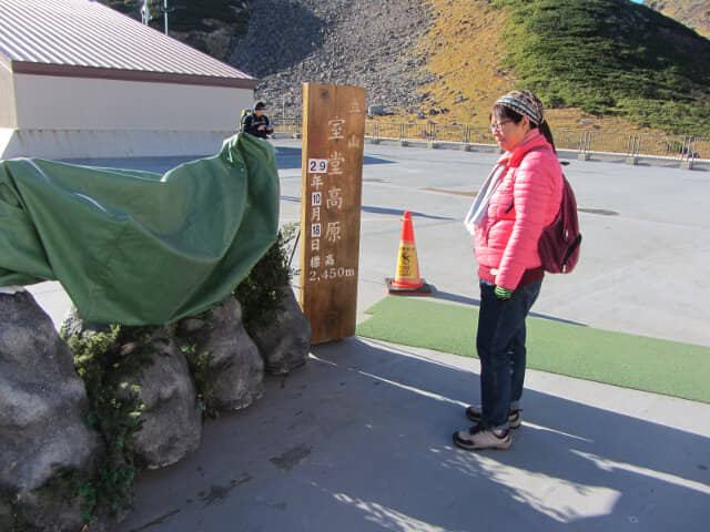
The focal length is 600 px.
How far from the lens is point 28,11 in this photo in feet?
72.5

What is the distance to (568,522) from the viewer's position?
2.95 m

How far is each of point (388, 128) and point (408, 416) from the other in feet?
133

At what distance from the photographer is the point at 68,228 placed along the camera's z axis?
2.71 m

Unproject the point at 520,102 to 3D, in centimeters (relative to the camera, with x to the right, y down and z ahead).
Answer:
(87, -86, 316)

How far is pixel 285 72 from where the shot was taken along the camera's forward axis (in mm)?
64188

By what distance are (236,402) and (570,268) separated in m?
2.17

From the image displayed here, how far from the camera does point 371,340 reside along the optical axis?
17.2 feet

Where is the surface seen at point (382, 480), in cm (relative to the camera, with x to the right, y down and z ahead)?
(15, 115, 321)

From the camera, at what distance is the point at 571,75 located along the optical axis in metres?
50.3

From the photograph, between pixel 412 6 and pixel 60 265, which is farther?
pixel 412 6

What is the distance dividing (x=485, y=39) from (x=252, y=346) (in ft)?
211

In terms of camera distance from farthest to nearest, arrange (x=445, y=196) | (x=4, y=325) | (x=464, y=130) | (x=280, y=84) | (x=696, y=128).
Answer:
(x=280, y=84), (x=696, y=128), (x=464, y=130), (x=445, y=196), (x=4, y=325)

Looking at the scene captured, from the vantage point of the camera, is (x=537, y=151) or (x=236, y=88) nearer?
(x=537, y=151)

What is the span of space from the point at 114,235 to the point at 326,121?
2257mm

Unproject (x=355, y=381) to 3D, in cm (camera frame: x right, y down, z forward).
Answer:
(0, 84, 438)

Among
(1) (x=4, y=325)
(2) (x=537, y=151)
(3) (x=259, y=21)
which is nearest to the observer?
(1) (x=4, y=325)

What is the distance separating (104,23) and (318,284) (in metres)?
22.8

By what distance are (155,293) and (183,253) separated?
0.80 feet

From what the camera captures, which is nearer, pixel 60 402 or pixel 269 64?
pixel 60 402

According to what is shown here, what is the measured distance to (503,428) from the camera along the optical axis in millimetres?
3559

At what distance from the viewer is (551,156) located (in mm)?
3145

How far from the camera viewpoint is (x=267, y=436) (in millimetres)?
3596
